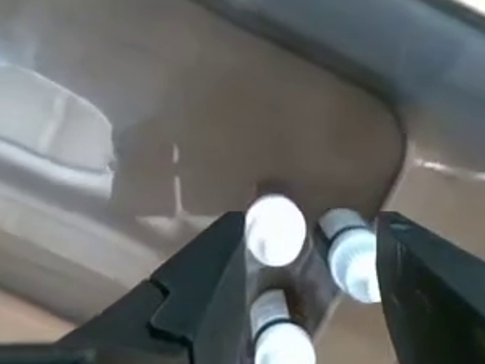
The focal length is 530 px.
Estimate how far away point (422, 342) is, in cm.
8.1
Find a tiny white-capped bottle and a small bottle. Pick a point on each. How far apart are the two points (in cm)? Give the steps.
Tiny white-capped bottle: pixel (274, 226), depth ≈ 13.7 cm
Small bottle: pixel (284, 350), depth ≈ 14.8 cm
Difference in the image plane ≈ 3.7 cm
Depth difference = 14.8 − 13.7 = 1.1 cm
Distance = √(difference in the image plane² + depth difference²) = √(3.7² + 1.1²) = 3.9 cm
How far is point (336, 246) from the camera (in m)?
0.152
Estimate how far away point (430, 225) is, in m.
0.184
